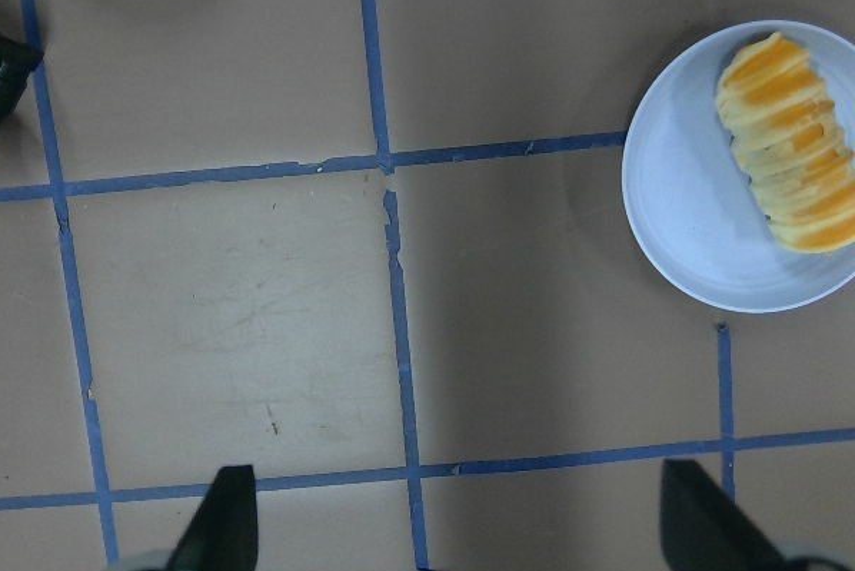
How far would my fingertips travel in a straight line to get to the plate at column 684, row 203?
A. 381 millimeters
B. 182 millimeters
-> A.
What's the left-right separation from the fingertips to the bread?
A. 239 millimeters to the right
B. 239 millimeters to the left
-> A.
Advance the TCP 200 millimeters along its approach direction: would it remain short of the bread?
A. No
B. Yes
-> B.
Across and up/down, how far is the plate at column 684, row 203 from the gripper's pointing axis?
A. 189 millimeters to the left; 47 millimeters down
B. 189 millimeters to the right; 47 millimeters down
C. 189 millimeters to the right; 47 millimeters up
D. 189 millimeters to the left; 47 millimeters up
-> C.
